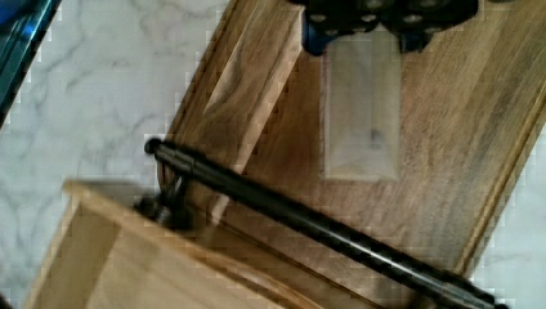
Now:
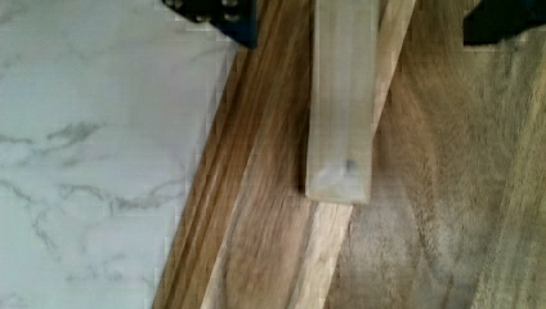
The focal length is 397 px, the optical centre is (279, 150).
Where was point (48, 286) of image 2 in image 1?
[142, 57]
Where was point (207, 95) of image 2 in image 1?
out of view
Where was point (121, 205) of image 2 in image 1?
[189, 16]
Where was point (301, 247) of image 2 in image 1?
[284, 41]
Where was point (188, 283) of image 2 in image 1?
[220, 55]
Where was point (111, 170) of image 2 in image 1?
out of view
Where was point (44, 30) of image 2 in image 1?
out of view
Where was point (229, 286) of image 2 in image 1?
[242, 58]
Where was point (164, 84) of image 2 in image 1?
out of view
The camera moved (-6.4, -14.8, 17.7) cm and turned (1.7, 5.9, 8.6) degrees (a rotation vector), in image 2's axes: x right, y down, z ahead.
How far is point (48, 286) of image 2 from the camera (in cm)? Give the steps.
In image 1: (142, 57)
Lens distortion: small
Without the rotation = (142, 57) rotated by (-1.7, -5.9, -8.6) degrees = (83, 91)
Disparity in y = 91 - 286 = -195 px
Pixels from centre = 91 - 150 = -59 px
Depth = (focal length * move down - pixels from centre * move ahead) / disparity = (397 * (-14.8) - (-59) * 17.7) / (-195) = (-5875.6 - (-1044.3)) / (-195) = -4831.3 / (-195) = 24.8 cm
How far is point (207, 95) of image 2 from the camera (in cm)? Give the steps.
In image 1: out of view, so can't triangulate
Estimated depth: about 24.9 cm
